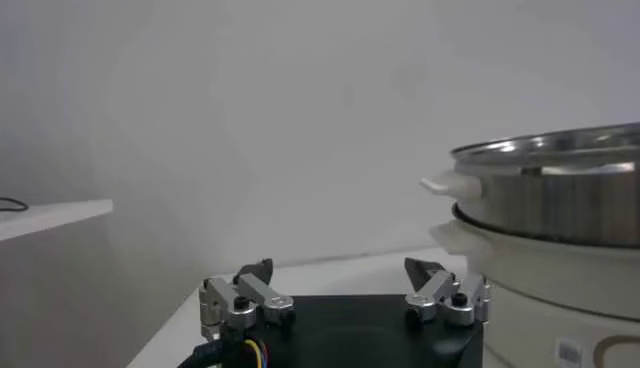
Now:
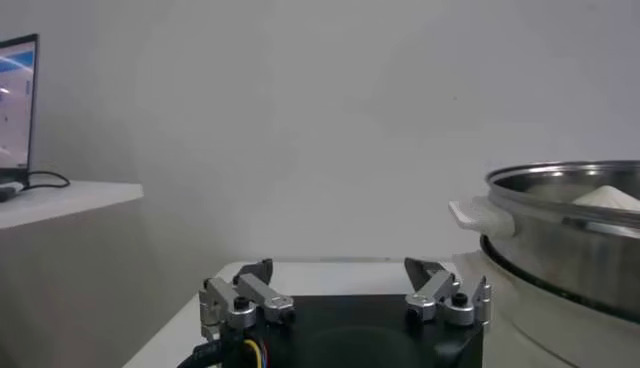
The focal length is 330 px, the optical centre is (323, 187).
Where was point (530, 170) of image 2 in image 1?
[489, 146]
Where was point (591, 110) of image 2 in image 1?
[529, 96]
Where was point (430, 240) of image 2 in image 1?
[403, 231]
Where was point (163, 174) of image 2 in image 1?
[129, 193]
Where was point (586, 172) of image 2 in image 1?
[535, 144]
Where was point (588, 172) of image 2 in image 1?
[537, 144]
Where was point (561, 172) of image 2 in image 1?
[515, 146]
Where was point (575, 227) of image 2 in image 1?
[532, 175]
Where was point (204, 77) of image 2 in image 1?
[166, 91]
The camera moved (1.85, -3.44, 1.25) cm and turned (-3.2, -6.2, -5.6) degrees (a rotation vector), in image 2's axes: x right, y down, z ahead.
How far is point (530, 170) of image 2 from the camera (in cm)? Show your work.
Same point in image 1: (489, 146)
Lens distortion: small
Without the rotation = (489, 146) rotated by (3.2, 6.2, 5.6) degrees = (542, 143)
Shift in y = 143 - 170 = -27 px
Pixels from centre = 143 - 187 = -44 px
Depth = (focal length * move down - pixels from centre * move ahead) / shift = (330 * (-3.44) - (-44) * 1.25) / (-27) = (-1135.2 - (-55)) / (-27) = -1080.2 / (-27) = 40.0 cm
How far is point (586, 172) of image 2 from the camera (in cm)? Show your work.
Same point in image 1: (535, 144)
Lens distortion: small
Without the rotation = (535, 144) rotated by (3.2, 6.2, 5.6) degrees = (596, 145)
Shift in y = 145 - 172 = -27 px
Pixels from centre = 145 - 187 = -42 px
Depth = (focal length * move down - pixels from centre * move ahead) / shift = (330 * (-3.44) - (-42) * 1.25) / (-27) = (-1135.2 - (-52.5)) / (-27) = -1082.7 / (-27) = 40.1 cm
